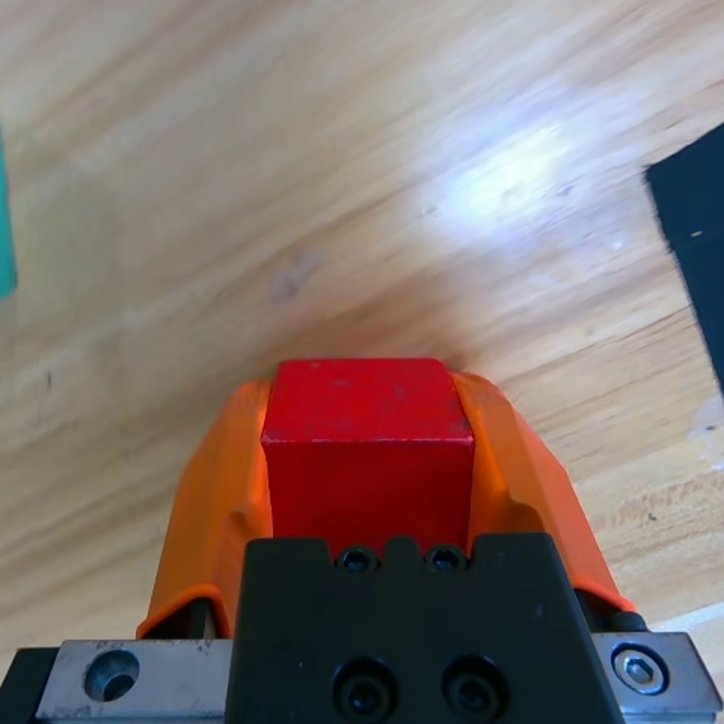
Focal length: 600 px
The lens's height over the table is 135 mm.
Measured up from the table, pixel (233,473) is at 48 mm.
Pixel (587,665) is 89 mm above the table.
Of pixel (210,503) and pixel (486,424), pixel (210,503) is higher.
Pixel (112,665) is 83 mm above the table.
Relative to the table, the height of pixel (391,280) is 0 mm.
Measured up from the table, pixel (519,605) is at 81 mm.
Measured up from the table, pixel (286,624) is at 85 mm.
